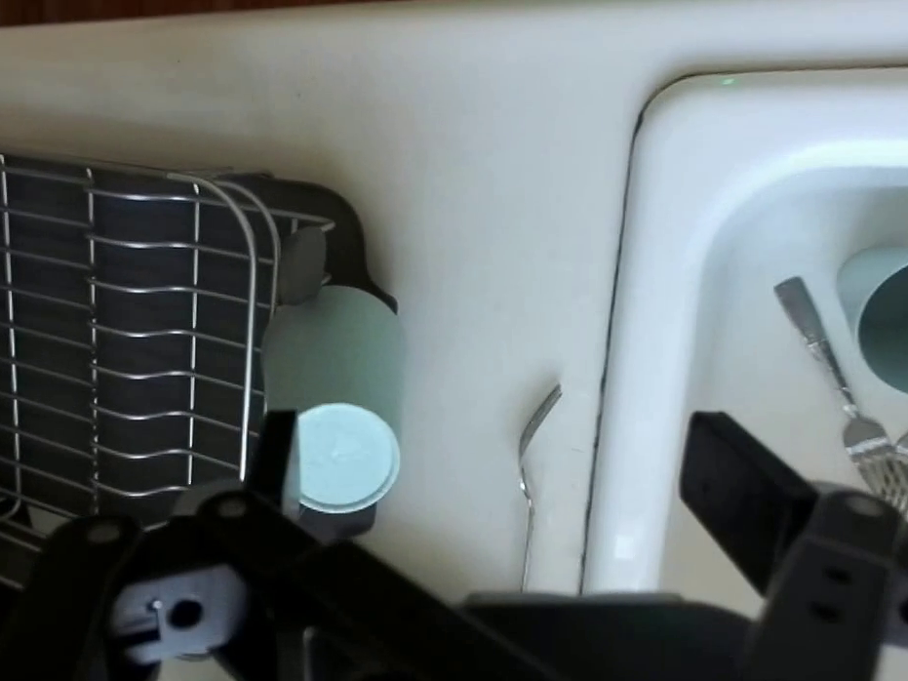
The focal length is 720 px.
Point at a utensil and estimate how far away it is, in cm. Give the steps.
Location: (866, 442)
Endpoints: (779, 284), (891, 488)
Span in the image = sqrt((891 - 779)^2 + (488 - 284)^2) = 233 px
True span: about 14.4 cm
Depth = focal length * true span / span in the image = 720 * 14.4 / 233 = 44.5 cm
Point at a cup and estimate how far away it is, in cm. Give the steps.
Location: (334, 340)
Endpoints: (265, 400), (401, 400)
Span in the image = 401 - 265 = 136 px
True span: about 6.3 cm
Depth = focal length * true span / span in the image = 720 * 6.3 / 136 = 33.4 cm
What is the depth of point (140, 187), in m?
0.477
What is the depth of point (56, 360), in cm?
57.4
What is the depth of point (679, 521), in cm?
44.7
